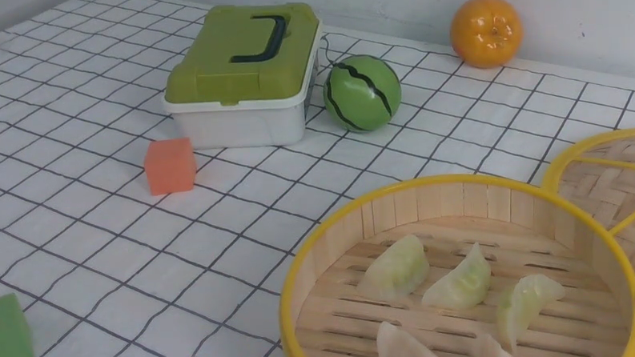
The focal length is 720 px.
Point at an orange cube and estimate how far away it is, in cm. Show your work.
Location: (171, 167)
Edges: (166, 140), (174, 192)
Size in pixels = sqrt((174 - 166)^2 + (192 - 140)^2) = 53 px
True size ≈ 5.0 cm
Depth = focal length * true size / size in pixels = 720 * 5.0 / 53 = 67.9 cm
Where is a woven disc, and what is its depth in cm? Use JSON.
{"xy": [616, 171], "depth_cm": 59.8}
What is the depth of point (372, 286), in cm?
49.6
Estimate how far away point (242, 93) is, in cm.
67.9
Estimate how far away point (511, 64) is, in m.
0.85
